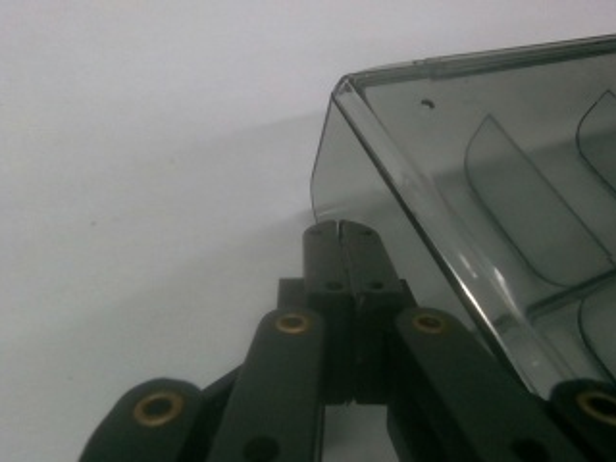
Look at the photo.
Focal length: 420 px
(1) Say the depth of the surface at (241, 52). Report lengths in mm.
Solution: 177 mm
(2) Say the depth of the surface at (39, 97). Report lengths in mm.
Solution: 144 mm
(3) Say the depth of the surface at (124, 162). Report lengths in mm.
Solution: 136 mm
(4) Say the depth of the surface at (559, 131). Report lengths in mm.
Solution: 171 mm
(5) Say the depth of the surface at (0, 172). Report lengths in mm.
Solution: 126 mm
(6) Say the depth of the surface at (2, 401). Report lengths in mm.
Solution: 95 mm
